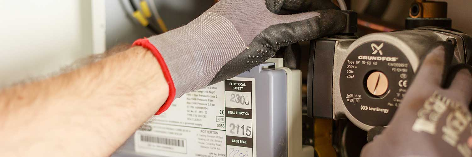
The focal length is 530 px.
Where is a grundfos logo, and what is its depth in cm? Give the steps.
Position in the image: (377, 51)
Edges: (358, 55), (398, 57)
Size in the image = sqrt((398 - 358)^2 + (57 - 55)^2) = 40 px
Actual size: about 3.8 cm
Distance from the camera = focal length * actual size / size in the image = 530 * 3.8 / 40 = 50.4 cm
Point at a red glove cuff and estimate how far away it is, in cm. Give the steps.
Position in the image: (165, 71)
Edges: (145, 37), (171, 103)
Size in the image = sqrt((171 - 145)^2 + (103 - 37)^2) = 71 px
Actual size: about 6.8 cm
Distance from the camera = focal length * actual size / size in the image = 530 * 6.8 / 71 = 50.8 cm
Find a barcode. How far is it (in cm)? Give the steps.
Position in the image: (163, 140)
Edges: (141, 138), (183, 143)
Size in the image = sqrt((183 - 141)^2 + (143 - 138)^2) = 42 px
Actual size: about 5.4 cm
Distance from the camera = focal length * actual size / size in the image = 530 * 5.4 / 42 = 68.1 cm
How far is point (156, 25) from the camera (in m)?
0.790
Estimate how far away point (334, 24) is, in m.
0.585
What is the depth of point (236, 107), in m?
0.597
